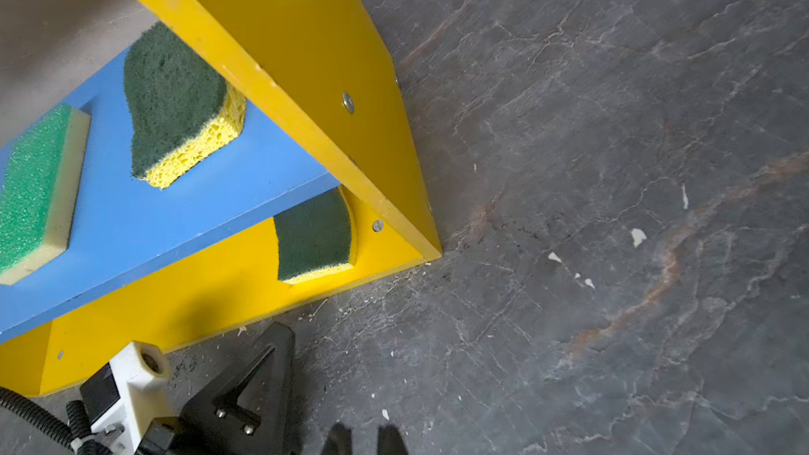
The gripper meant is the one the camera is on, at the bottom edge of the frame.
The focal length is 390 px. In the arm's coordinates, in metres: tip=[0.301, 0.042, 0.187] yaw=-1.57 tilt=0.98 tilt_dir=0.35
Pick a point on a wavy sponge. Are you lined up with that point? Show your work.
Wavy sponge: pixel (187, 107)
Spot straight below the gripper: (490, 420)
Error right in the picture ≈ -0.107 m
Error up in the picture ≈ 0.143 m
Picture right, in the arm's axes = (cos(yaw), sin(yaw)) = (cos(-1.57), sin(-1.57)) = (0.001, -1.000)
Picture up, in the arm's axes = (-sin(yaw), cos(yaw)) = (1.000, 0.001)
Move = error right * picture right + error up * picture up = -0.107 * (0.001, -1.000) + 0.143 * (1.000, 0.001) = (0.143, 0.107) m
New position = tip + move = (0.301, 0.042) + (0.143, 0.107) = (0.444, 0.149) m
Length of the move = sqrt(0.143^2 + 0.107^2) = 0.179 m
Lined up (within 0.02 m)? 0.179 >= 0.02, so no
